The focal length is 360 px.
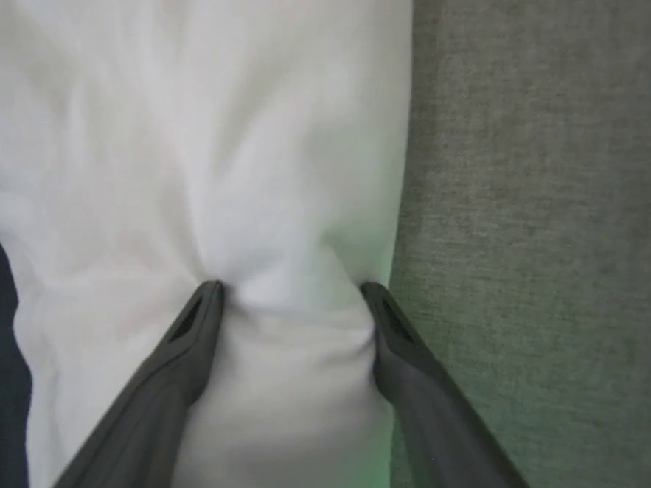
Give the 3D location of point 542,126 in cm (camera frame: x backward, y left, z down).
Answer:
(-9.8, -5.6, -3.0)

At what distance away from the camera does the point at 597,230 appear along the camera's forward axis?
97 millimetres

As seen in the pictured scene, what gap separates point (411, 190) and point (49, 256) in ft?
0.43

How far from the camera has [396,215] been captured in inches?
4.05

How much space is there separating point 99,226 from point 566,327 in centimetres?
14.6

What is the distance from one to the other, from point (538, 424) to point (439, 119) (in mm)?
87

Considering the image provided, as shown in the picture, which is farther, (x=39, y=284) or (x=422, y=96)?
(x=39, y=284)

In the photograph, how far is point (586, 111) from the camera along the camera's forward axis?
97 mm

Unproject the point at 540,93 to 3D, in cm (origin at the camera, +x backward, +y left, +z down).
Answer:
(-9.8, -5.5, -3.9)

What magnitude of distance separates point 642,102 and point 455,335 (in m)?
0.07

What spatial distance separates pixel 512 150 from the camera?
0.10m

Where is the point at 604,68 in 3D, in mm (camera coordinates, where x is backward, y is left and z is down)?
(-96, -70, -44)

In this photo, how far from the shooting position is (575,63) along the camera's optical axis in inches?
3.80

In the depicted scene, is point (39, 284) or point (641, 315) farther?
point (39, 284)

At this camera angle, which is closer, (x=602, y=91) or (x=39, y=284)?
(x=602, y=91)

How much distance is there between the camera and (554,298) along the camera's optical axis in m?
0.10

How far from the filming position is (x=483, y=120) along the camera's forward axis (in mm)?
101

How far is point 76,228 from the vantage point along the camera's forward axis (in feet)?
0.40

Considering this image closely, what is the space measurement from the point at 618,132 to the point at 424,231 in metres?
0.05

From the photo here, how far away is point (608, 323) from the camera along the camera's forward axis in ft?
0.32

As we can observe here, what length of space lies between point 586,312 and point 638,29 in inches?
2.85
